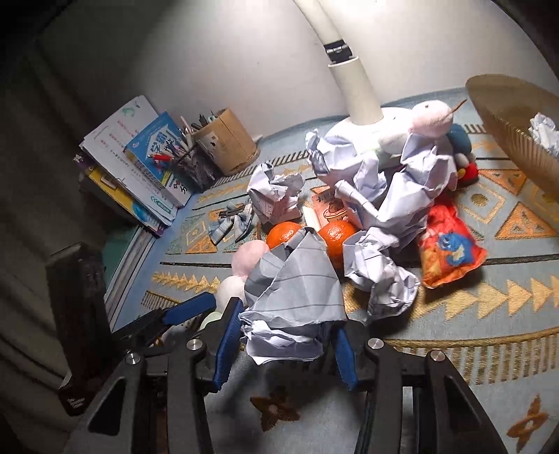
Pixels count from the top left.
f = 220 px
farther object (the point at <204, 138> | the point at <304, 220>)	the point at <204, 138>
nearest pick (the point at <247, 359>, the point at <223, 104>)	the point at <247, 359>
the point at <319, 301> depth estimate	3.5 inches
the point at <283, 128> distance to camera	15.5 inches
